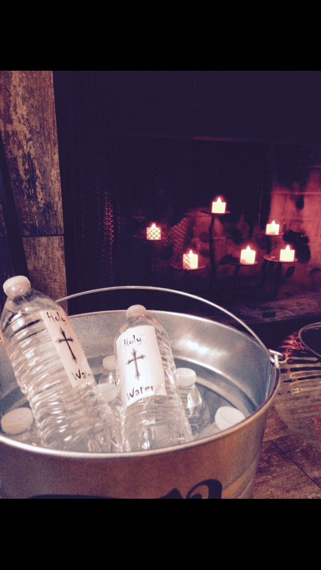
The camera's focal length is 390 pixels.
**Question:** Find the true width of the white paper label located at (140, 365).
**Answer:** 4.9 cm

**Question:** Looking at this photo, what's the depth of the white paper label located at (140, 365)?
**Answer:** 43.1 cm

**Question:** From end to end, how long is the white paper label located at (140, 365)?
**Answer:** 7.9 cm

